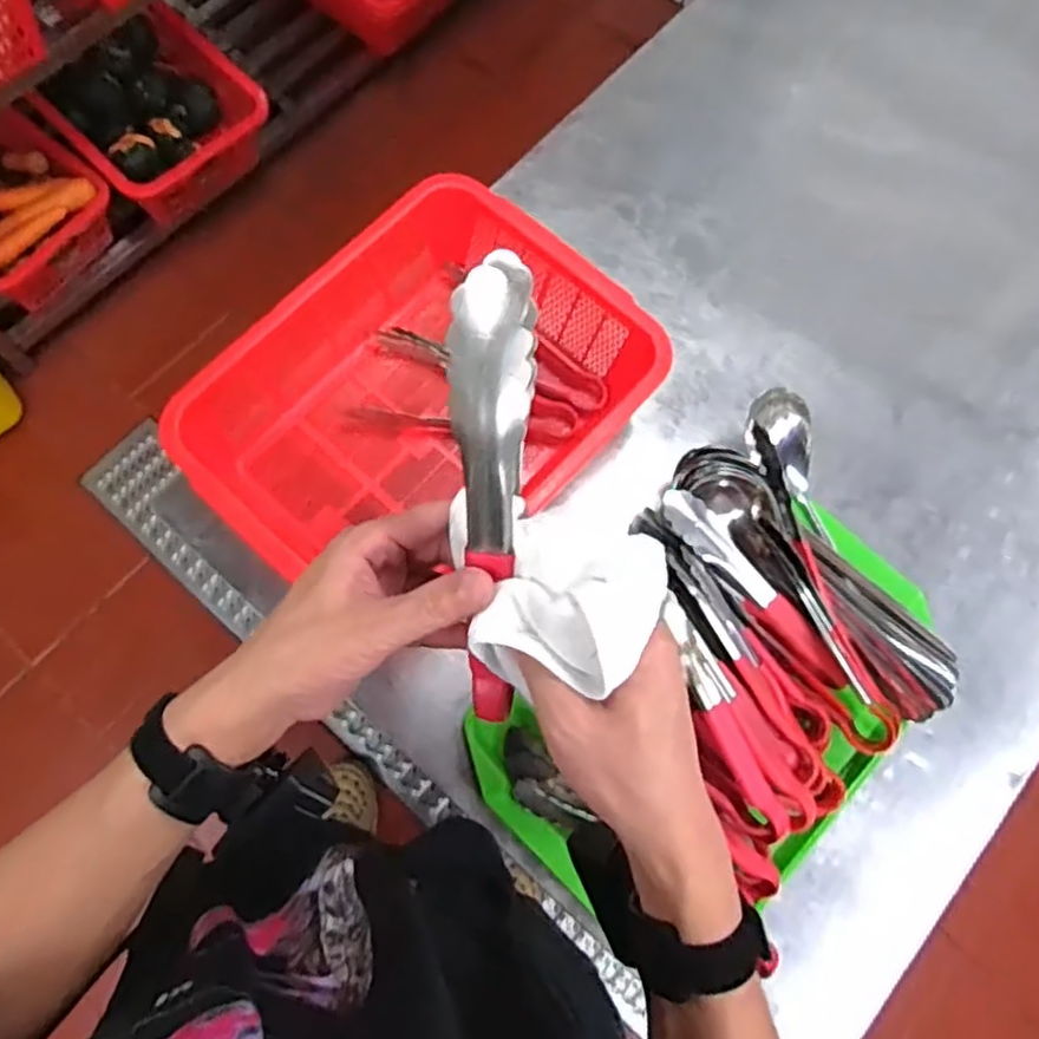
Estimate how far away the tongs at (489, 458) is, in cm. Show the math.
Edge pixels: (492, 250), (477, 716)
Real span: about 21.3 cm
Span in pixels = sqrt((492 - 477)^2 + (716 - 250)^2) = 466 px
Focal length: about 770 px
Depth = focal length * real span / span in pixels = 770 * 21.3 / 466 = 35.2 cm
